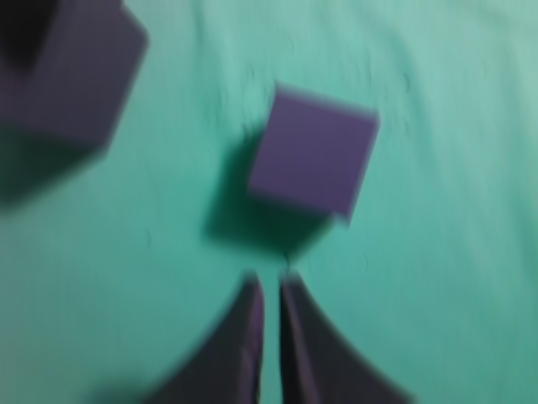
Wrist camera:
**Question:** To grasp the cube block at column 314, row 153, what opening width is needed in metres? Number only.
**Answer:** 0.055

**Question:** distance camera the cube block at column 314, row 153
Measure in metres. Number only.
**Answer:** 0.211

